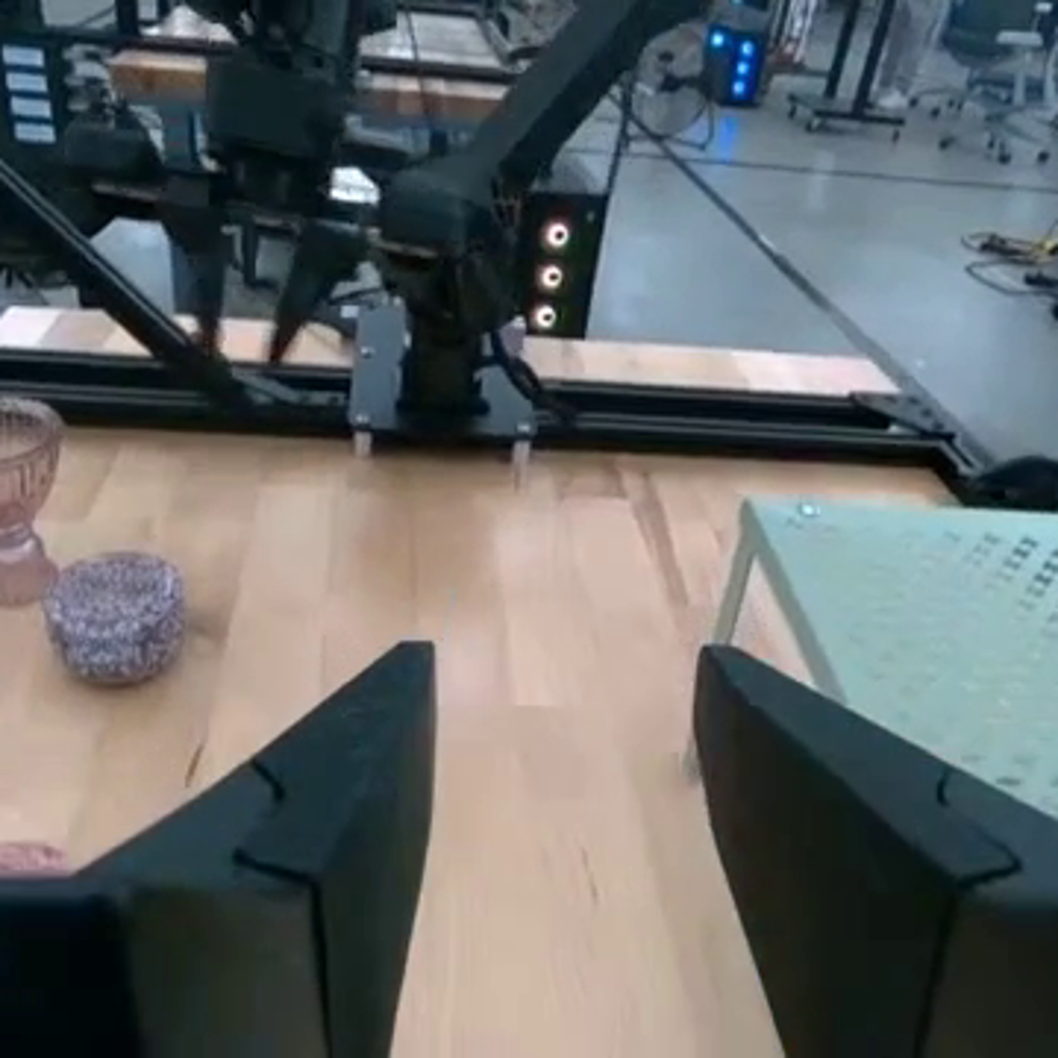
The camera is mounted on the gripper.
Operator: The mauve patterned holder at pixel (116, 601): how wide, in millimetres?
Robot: 57 mm or so.
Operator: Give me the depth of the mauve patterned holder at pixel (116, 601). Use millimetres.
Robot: Its depth is about 433 mm.
